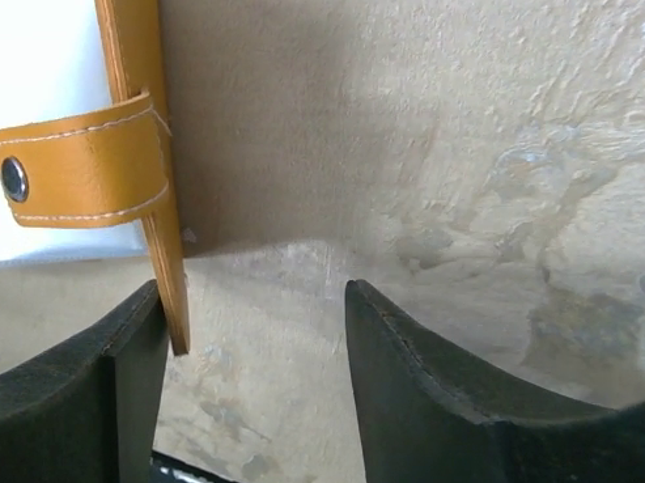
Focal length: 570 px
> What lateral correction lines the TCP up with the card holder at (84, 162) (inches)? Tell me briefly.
Probably 1.4 inches to the left.
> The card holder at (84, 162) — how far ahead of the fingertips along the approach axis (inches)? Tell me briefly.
0.2 inches ahead.
